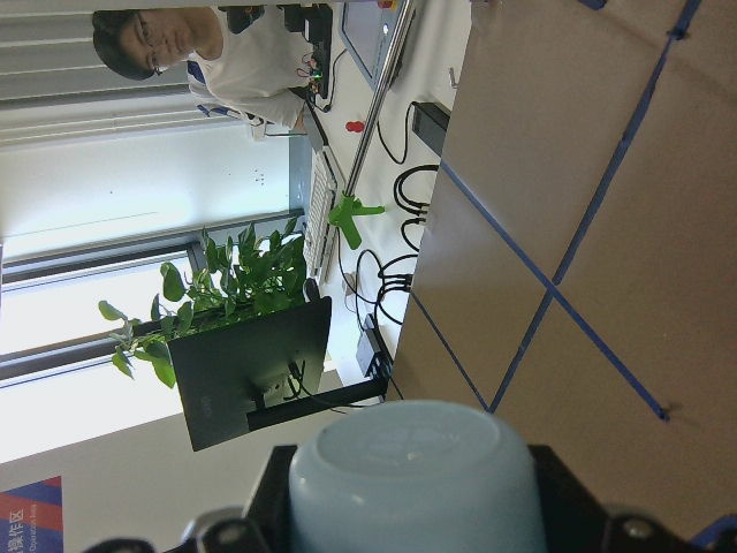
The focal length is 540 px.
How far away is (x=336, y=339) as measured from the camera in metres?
1.555

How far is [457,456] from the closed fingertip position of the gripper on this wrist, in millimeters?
48

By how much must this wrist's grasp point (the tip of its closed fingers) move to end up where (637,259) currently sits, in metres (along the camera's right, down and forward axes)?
(0.207, -0.071, 0.280)

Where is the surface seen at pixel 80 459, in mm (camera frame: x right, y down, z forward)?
(-1320, 829, 2421)

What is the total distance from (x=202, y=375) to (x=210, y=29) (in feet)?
2.919

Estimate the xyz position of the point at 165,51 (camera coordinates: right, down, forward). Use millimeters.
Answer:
(-517, -566, 1343)

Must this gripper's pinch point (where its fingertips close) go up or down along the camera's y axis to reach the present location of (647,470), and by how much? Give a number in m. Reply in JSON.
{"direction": "down", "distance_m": 0.117}

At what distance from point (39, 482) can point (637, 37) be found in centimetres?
275.8

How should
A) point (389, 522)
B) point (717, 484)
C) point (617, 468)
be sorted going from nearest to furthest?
1. point (389, 522)
2. point (717, 484)
3. point (617, 468)

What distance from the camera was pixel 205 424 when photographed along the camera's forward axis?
117.7cm

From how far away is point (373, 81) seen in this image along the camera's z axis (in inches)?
36.94

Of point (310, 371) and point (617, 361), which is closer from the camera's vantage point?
point (617, 361)

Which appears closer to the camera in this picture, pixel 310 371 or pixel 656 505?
pixel 656 505

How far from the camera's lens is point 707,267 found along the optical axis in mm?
384

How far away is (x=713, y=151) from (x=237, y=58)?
1324 millimetres

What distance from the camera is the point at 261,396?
1.189 metres

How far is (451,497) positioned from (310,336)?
102.1 centimetres

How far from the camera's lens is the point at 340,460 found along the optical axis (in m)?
0.119

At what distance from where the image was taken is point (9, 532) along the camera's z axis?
2.170 metres

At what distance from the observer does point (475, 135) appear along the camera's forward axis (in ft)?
1.999

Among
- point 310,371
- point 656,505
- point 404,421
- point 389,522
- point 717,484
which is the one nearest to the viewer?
point 389,522

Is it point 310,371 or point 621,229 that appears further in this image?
point 310,371

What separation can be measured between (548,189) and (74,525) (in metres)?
2.474

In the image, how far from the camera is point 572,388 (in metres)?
0.549

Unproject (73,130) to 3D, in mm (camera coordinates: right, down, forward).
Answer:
(-1793, -877, 3215)

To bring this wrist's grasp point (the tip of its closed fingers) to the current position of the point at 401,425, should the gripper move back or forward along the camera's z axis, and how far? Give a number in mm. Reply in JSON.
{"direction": "back", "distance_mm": 28}

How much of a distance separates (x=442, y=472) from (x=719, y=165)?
1.157 feet
